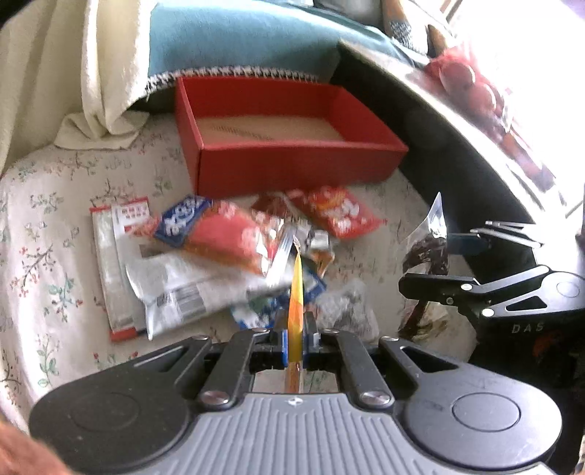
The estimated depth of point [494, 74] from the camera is 47.2 cm.
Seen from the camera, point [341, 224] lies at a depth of 28.9 cm.
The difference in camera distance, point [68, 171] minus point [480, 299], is 9.2 cm.
